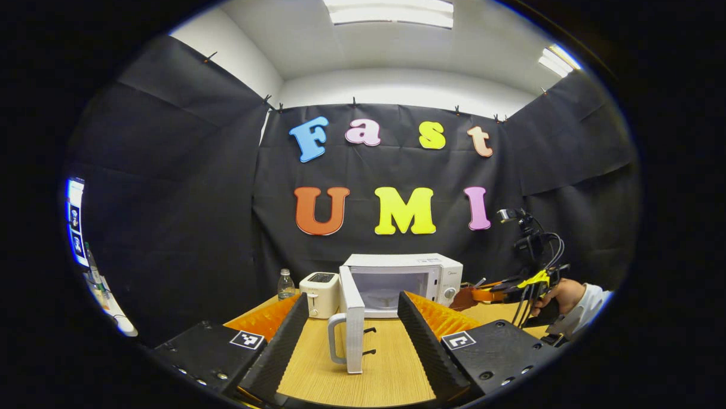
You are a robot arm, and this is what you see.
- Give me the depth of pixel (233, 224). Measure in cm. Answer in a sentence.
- The distance from the camera to pixel (233, 224) is 78 centimetres.
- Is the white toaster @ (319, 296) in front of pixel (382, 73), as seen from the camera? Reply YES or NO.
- YES.
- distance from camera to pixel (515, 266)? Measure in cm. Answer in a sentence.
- From where the picture was taken, pixel (515, 266) is about 86 centimetres away.
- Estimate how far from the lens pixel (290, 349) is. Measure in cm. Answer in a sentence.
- Seen from the camera, pixel (290, 349) lies at a depth of 8 centimetres.
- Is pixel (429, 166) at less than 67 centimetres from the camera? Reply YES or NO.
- NO.
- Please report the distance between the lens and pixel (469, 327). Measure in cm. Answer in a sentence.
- The estimated depth of pixel (469, 327) from the camera is 8 centimetres.
